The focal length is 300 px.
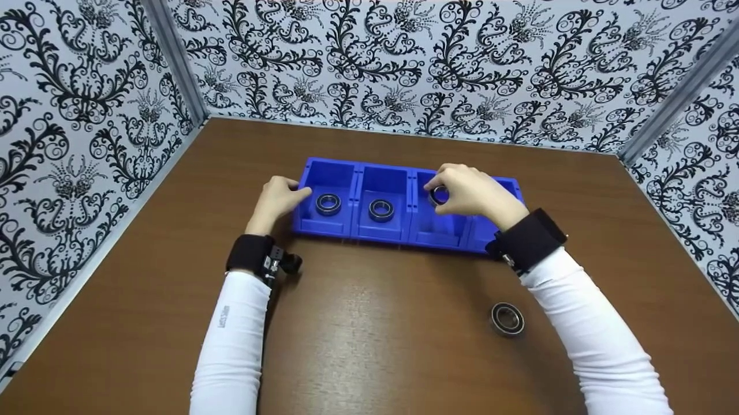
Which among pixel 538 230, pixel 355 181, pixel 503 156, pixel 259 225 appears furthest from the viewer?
pixel 503 156

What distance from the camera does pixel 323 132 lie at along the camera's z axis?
0.864 metres

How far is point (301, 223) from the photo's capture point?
1.830 ft

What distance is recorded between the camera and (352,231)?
553 millimetres

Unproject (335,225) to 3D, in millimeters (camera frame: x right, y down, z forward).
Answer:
(-60, 39, 557)

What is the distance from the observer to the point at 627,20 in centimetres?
60.6

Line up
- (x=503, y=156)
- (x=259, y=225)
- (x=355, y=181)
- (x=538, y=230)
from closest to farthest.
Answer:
1. (x=538, y=230)
2. (x=259, y=225)
3. (x=355, y=181)
4. (x=503, y=156)

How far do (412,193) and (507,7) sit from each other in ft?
1.364

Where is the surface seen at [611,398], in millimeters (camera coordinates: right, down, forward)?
(248, 197, 307)

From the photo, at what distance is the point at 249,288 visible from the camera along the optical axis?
1.352 ft

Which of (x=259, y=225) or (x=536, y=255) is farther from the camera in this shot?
(x=259, y=225)

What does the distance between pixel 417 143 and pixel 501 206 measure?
19.21 inches

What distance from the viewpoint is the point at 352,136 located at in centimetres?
86.0

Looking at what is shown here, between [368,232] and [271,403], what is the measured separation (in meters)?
0.295

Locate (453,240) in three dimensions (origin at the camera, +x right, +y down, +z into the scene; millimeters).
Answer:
(159, 65, 556)

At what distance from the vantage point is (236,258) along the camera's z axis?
44.0 cm

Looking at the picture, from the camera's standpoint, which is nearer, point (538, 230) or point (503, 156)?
point (538, 230)

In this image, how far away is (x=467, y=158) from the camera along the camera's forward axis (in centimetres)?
81.8

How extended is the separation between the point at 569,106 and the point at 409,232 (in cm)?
56.0

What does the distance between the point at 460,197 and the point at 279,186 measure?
0.989 feet

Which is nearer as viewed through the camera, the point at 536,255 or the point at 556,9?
the point at 536,255

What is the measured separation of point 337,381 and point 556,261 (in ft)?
1.065

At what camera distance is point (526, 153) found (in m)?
0.853
